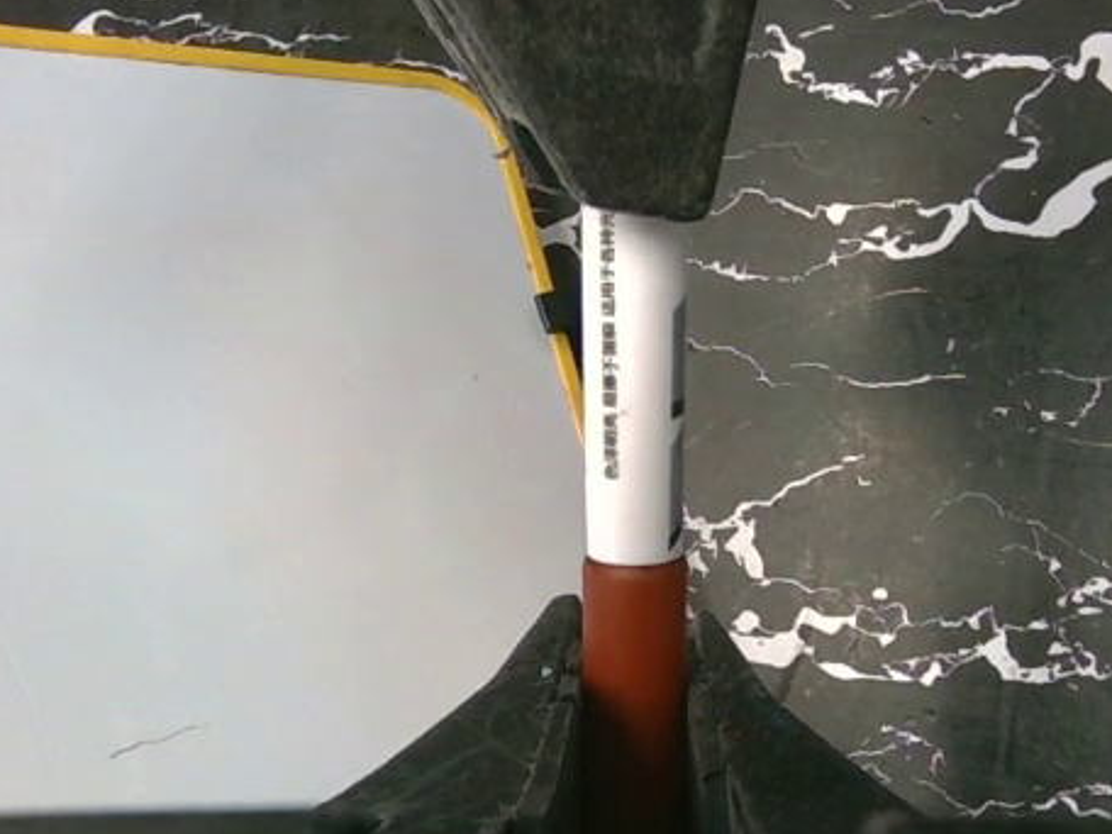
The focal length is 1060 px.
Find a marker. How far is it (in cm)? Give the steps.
Position in the image: (632, 245)
Endpoints: (585, 575), (687, 575)
Apparent size = 687 - 585 = 102 px
Physical size ~ 1.0 cm
Distance from the camera = focal length * physical size / apparent size = 1060 * 1.0 / 102 = 10.4 cm
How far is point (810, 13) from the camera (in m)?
0.350
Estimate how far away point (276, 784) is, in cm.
25.1
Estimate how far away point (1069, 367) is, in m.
0.313
